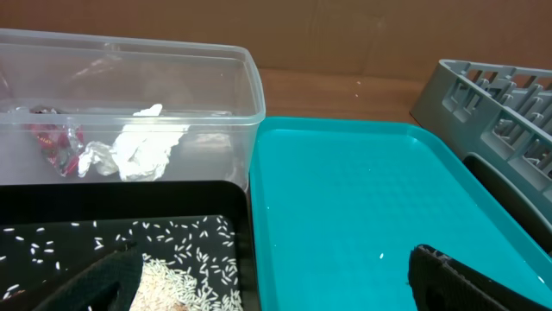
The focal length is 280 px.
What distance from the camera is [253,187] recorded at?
0.306 m

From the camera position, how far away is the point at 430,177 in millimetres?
386

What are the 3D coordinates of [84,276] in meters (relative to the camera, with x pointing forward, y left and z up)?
(0.068, 0.047, -0.030)

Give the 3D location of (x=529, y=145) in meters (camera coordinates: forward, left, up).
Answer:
(0.333, -0.303, 0.013)

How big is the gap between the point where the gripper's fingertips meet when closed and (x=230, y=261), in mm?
171

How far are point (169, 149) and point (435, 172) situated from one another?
35.5 centimetres

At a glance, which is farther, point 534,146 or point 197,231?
point 534,146

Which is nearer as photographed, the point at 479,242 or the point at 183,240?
the point at 183,240

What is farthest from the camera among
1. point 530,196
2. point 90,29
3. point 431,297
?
point 90,29

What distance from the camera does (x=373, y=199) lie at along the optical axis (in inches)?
13.34

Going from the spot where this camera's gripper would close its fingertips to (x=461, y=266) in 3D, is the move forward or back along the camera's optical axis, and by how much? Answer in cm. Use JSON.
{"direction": "back", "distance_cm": 2.1}

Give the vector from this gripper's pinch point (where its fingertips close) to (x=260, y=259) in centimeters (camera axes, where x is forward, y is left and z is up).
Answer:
(15.5, 1.4, -5.8)

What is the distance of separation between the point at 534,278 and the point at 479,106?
225 mm

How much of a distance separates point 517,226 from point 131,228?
41.3 centimetres

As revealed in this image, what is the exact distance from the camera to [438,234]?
0.310 m

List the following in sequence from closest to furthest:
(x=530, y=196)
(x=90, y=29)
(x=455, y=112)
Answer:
(x=530, y=196), (x=455, y=112), (x=90, y=29)

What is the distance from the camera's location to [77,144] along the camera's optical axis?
0.232 m

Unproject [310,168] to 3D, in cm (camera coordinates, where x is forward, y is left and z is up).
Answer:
(36.6, -4.4, -1.5)

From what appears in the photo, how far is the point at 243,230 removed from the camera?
0.255m

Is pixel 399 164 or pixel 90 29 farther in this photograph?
pixel 90 29

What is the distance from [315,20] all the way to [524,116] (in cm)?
45.0

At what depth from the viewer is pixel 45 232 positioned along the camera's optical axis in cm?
24.4

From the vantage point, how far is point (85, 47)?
34.1 centimetres

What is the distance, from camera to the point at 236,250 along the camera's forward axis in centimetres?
25.7

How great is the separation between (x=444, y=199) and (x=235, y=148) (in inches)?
10.89

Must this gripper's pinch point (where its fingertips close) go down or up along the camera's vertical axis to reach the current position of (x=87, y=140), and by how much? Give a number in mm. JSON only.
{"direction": "up", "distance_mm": 47}

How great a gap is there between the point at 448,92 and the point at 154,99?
0.457 m
